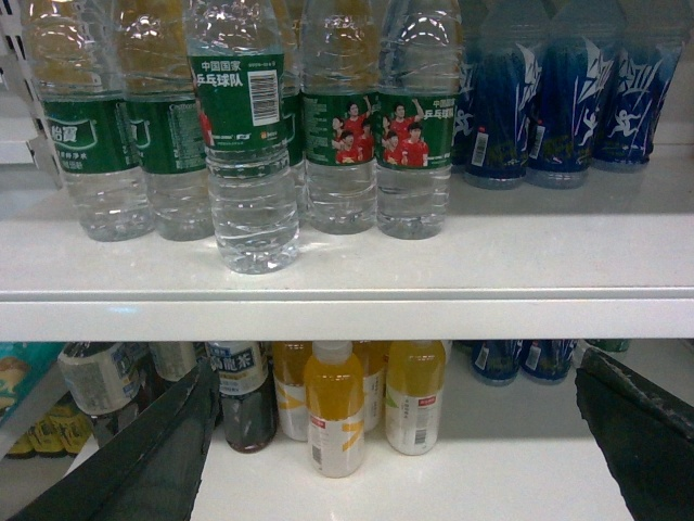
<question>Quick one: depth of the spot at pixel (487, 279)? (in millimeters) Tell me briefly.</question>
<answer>Around 317 mm.</answer>
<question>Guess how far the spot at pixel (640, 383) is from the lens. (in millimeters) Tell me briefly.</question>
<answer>Somewhere near 84 mm.</answer>
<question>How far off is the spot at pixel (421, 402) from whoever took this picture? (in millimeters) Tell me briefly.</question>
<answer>480 mm, roughly.</answer>
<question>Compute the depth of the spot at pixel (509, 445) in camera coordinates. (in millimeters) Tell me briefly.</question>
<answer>Estimated at 548 mm.</answer>
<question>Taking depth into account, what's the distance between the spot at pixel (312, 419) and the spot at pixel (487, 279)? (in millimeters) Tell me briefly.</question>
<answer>251 mm</answer>
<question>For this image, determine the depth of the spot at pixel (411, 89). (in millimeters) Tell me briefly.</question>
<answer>Somewhere near 313 mm.</answer>
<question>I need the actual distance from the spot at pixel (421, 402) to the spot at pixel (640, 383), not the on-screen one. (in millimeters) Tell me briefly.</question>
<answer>About 415 mm.</answer>
